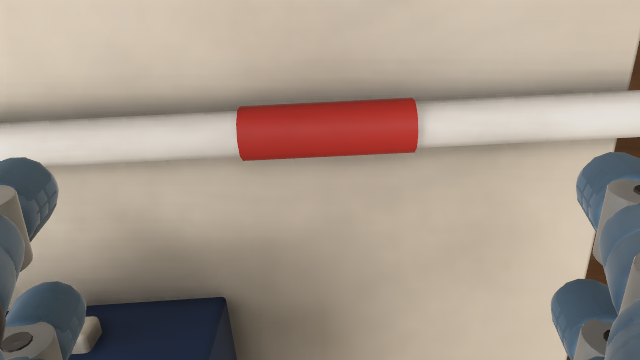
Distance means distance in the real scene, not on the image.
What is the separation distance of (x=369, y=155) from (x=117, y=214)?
101 mm

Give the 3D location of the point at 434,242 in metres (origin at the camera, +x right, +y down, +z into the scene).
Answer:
(0.046, 0.025, 0.200)

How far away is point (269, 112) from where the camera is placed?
0.167m

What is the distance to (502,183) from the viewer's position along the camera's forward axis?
19.0 cm

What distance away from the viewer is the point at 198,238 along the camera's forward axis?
0.654 ft

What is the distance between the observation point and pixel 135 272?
20.5cm

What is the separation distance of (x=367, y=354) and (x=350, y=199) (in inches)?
3.00

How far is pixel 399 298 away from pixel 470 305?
0.100 feet

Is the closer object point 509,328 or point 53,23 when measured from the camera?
point 53,23

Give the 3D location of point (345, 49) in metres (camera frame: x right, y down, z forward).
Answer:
(0.009, -0.045, 0.171)

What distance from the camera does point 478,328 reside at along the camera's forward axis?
8.51 inches

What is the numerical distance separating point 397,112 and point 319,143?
28 millimetres

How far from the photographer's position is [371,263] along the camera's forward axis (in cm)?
20.4

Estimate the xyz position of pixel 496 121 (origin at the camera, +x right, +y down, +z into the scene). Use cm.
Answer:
(5.8, -1.9, 16.5)

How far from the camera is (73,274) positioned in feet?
0.675

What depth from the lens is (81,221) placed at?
0.196 m

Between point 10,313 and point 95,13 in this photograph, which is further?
point 95,13

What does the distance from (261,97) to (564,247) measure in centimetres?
13.4

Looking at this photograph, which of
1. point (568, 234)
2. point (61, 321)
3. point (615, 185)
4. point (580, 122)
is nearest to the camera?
point (615, 185)

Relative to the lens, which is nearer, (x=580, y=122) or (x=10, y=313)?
(x=10, y=313)

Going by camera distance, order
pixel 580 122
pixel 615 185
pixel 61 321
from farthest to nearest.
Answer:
pixel 580 122 > pixel 61 321 > pixel 615 185

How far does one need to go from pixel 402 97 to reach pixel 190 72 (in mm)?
75

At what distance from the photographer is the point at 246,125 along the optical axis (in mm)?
165
